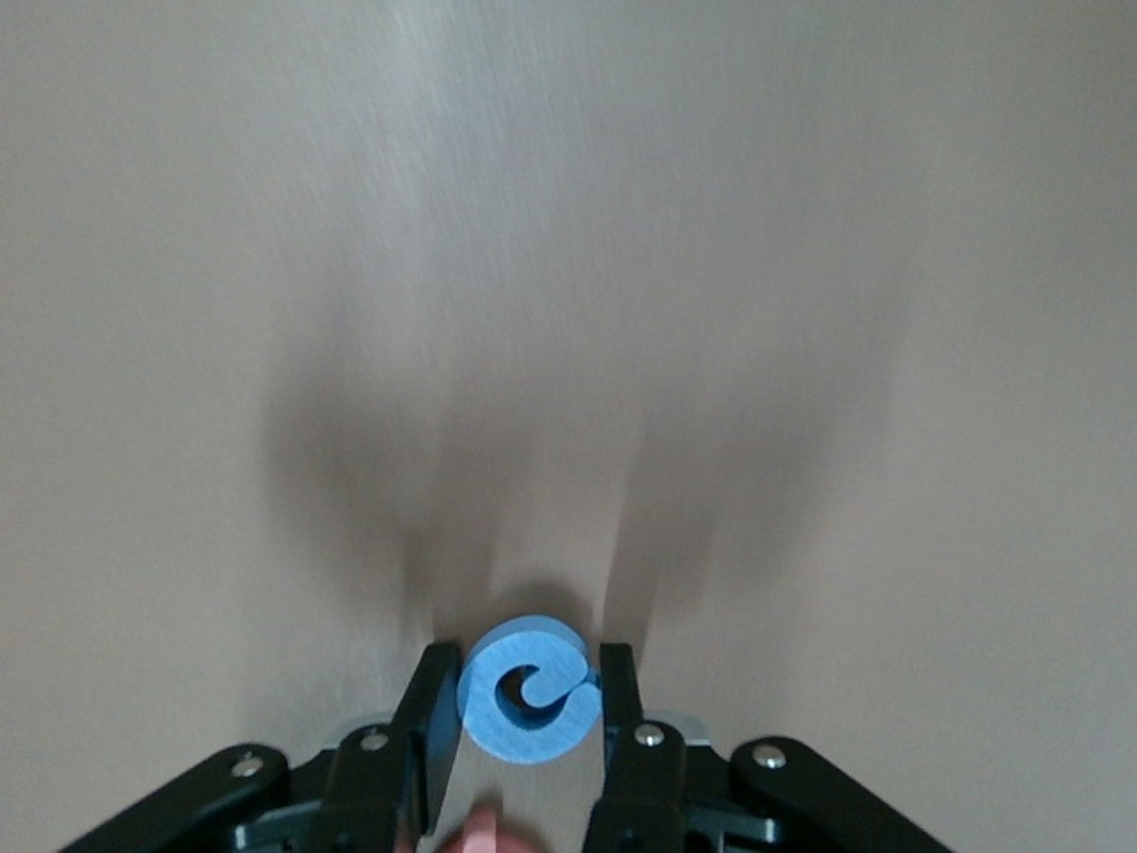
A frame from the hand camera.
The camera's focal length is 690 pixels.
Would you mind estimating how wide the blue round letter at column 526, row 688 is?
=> 3.0 cm.
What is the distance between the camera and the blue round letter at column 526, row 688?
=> 14.8 cm.
